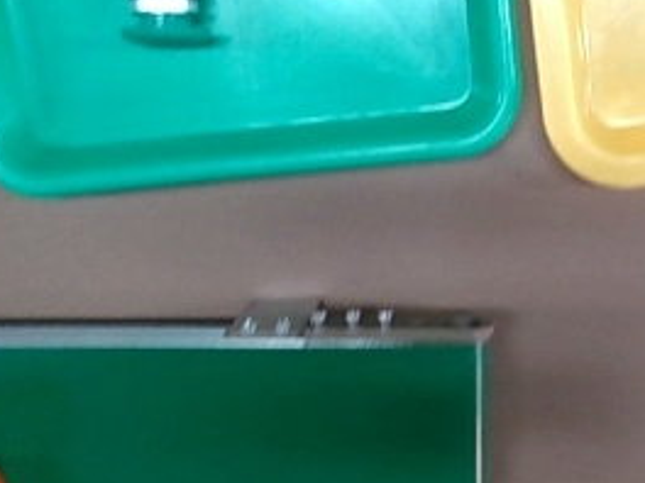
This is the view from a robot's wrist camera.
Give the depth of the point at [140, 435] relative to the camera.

425mm

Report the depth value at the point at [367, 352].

402mm

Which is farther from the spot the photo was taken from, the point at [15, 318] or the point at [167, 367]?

The point at [15, 318]

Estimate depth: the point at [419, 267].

463mm

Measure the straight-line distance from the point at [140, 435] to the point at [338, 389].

92mm

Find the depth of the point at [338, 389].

407mm

